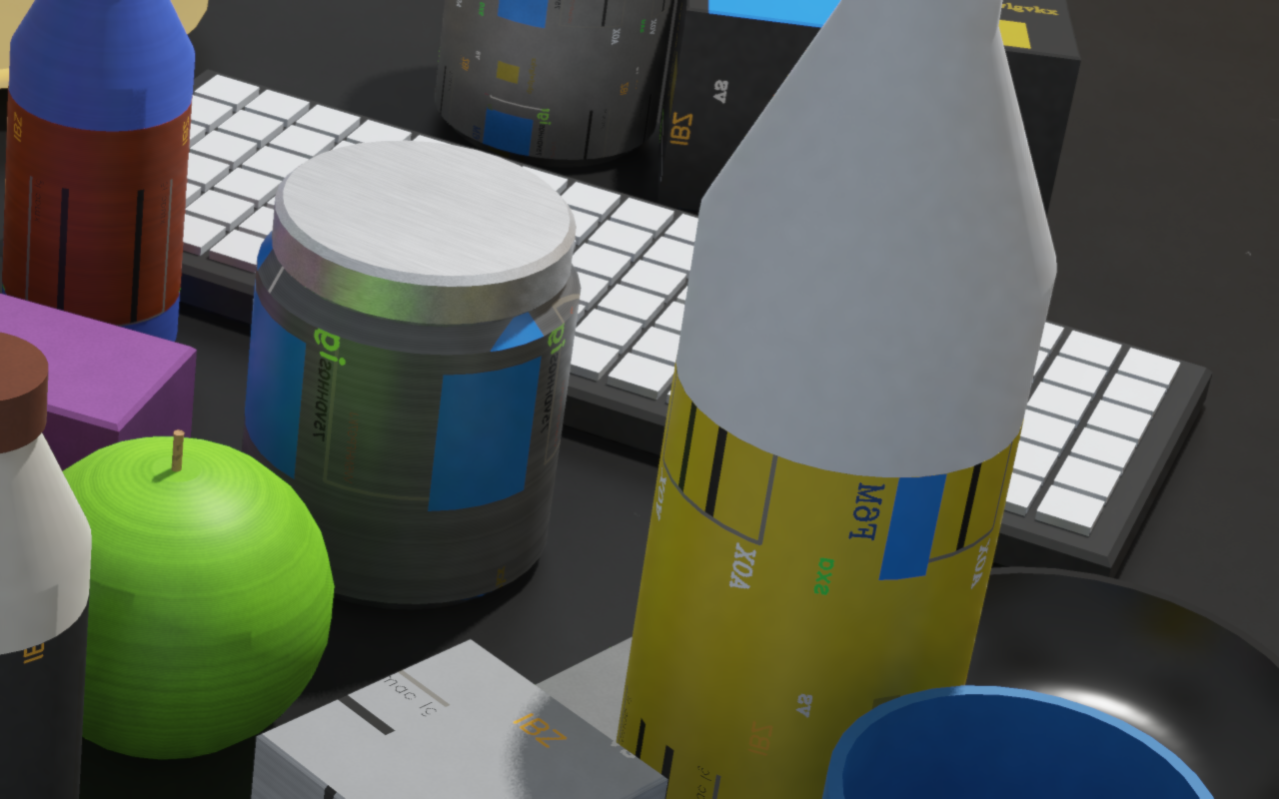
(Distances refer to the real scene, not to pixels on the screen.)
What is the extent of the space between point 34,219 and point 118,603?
0.686 ft

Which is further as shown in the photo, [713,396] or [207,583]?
[207,583]

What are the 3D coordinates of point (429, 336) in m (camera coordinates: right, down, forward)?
(-0.053, -0.016, 0.812)

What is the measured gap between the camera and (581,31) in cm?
106.6

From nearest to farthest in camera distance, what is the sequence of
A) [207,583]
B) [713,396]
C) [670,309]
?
1. [713,396]
2. [207,583]
3. [670,309]

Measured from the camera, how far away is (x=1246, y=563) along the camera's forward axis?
3.064ft

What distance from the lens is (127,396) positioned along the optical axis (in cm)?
86.6

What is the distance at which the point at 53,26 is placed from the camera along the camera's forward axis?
0.897 metres

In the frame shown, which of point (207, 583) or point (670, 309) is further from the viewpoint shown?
point (670, 309)

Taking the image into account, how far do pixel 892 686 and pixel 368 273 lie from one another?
0.193 meters

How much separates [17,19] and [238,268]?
8.12 inches

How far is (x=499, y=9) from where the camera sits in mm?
1067

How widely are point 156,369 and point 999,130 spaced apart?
317 mm

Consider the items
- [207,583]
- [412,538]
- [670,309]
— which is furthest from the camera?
[670,309]

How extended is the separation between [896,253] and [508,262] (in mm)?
198

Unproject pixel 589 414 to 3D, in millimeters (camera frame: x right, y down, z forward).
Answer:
(-15, 5, 943)

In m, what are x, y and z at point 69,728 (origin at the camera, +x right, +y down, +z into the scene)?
(-0.126, 0.073, 0.706)

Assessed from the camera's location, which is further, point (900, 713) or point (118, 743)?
point (118, 743)

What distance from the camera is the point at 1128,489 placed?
0.934 metres

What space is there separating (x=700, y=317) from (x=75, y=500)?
0.469 ft

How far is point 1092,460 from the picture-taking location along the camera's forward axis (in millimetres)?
942

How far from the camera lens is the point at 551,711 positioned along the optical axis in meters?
0.677

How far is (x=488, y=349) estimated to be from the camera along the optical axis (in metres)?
0.816
